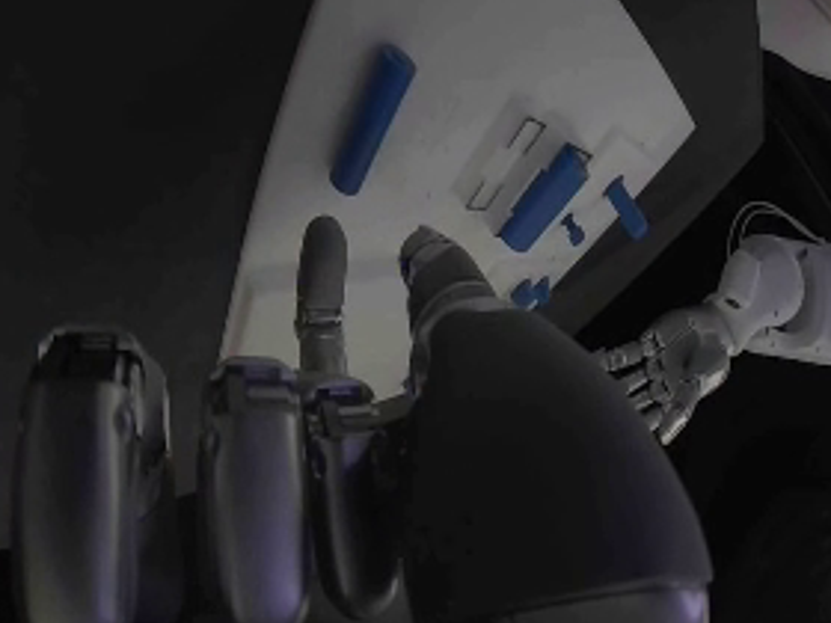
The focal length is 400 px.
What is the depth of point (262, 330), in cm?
20.8
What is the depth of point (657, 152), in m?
0.303
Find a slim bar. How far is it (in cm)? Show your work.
Pixel: (375, 117)
Edge pixels: (338, 187), (402, 53)
Size in pixels = √((402 - 338)² + (187 - 53)²) = 148 px
True size ≈ 4.9 cm
Distance = focal length × true size / size in pixels = 400 × 4.9 / 148 = 13.2 cm
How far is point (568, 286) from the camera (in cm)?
48.1
